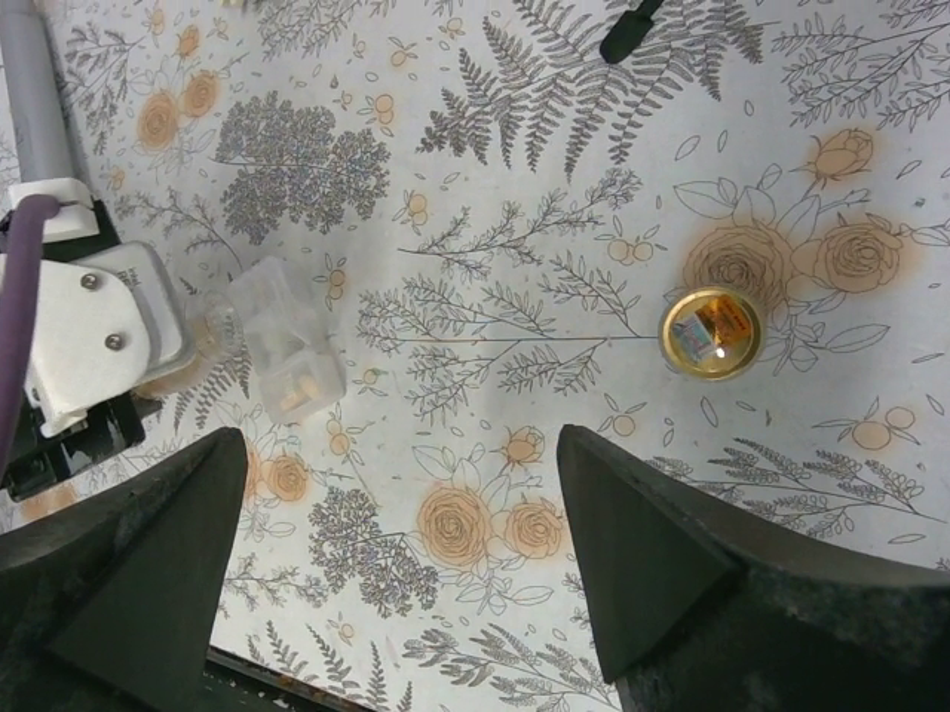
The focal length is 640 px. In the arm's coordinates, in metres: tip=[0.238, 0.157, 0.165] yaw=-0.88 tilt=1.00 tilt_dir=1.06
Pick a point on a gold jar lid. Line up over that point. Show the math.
Gold jar lid: pixel (711, 330)
Where the gripper would land: (583, 411)
Error right in the image ≈ 0.055 m
Error up in the image ≈ 0.034 m
Image right, in the arm's axes = (cos(yaw), sin(yaw)) = (cos(-0.88), sin(-0.88)) = (0.637, -0.771)
Image up, in the arm's axes = (-sin(yaw), cos(yaw)) = (0.771, 0.637)
Move = error right × image right + error up × image up = 0.055 × (0.637, -0.771) + 0.034 × (0.771, 0.637) = (0.061, -0.021) m
New position = tip + move = (0.238, 0.157) + (0.061, -0.021) = (0.299, 0.136) m
Distance to move = √(0.061² + (-0.021)²) = 0.065 m
Lined up before the move (within 0.02 m)? 0.065 ≥ 0.02, so no
